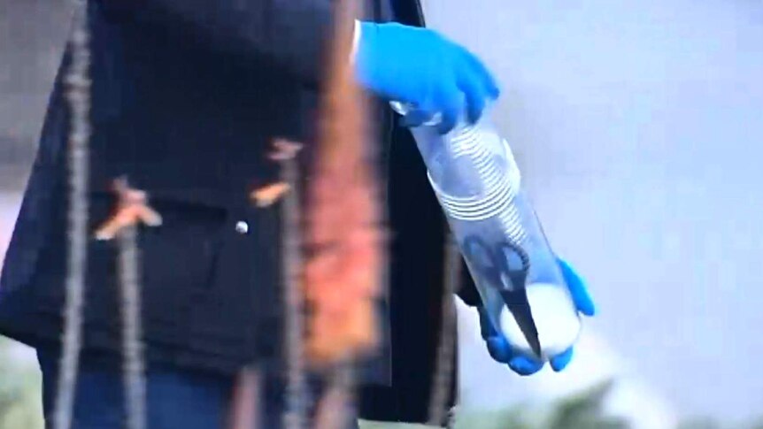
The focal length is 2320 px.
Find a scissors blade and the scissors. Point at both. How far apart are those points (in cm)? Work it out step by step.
Scissors blade: pixel (523, 317), depth ≈ 264.6 cm
Scissors: pixel (506, 279), depth ≈ 260.0 cm
Offset in the image plane ≈ 4.9 cm
Depth offset = 264.6 − 260.0 = 4.6 cm
Straight-line distance = √(offset in the image plane² + depth offset²) = √(4.9² + 4.6²) = 6.7 cm
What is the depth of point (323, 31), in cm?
229.5
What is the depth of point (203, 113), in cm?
234.2
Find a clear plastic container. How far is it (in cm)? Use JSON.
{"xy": [500, 235], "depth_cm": 255.3}
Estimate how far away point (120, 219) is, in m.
2.323
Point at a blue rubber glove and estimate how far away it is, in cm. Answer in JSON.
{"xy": [422, 72], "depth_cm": 234.7}
